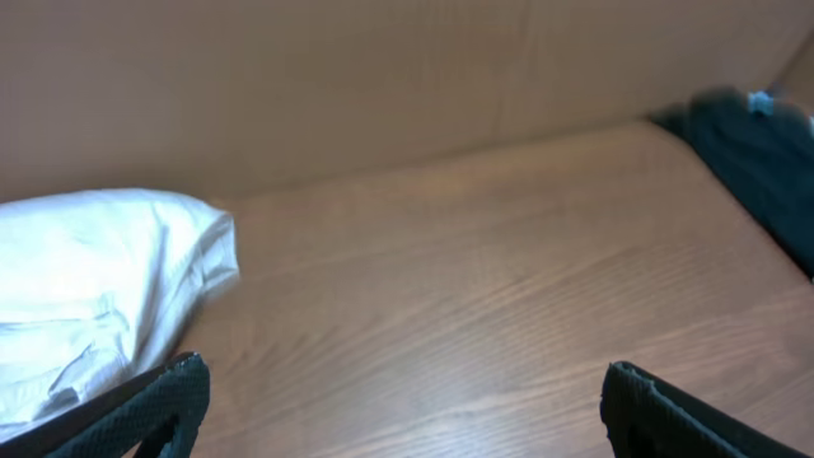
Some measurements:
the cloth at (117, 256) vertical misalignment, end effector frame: 123 mm down
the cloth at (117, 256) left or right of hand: Left
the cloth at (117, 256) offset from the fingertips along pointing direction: 269 mm
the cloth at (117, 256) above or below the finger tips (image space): Above
